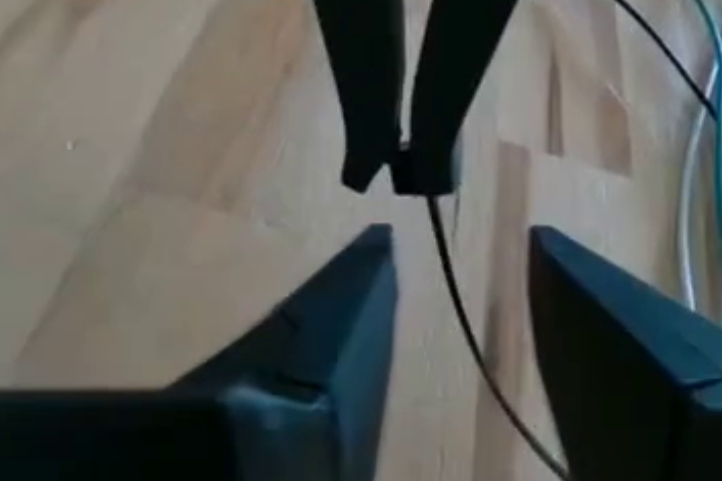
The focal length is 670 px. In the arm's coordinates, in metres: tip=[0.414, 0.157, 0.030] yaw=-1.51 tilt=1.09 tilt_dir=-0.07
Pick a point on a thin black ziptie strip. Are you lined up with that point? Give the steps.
Thin black ziptie strip: at (453, 275)
Where the gripper would land if lowered straight down: (406, 364)
Error right in the image ≈ 0.011 m
Error up in the image ≈ 0.022 m
Image right, in the arm's axes = (cos(yaw), sin(yaw)) = (cos(-1.51), sin(-1.51)) = (0.061, -0.998)
Image up, in the arm's axes = (-sin(yaw), cos(yaw)) = (0.998, 0.061)
Move = error right * image right + error up * image up = 0.011 * (0.061, -0.998) + 0.022 * (0.998, 0.061) = (0.023, -0.010) m
New position = tip + move = (0.414, 0.157) + (0.023, -0.010) = (0.437, 0.147) m
Length of the move = sqrt(0.023^2 + (-0.010)^2) = 0.025 m
Lined up (within 0.02 m)? 0.025 >= 0.02, so no
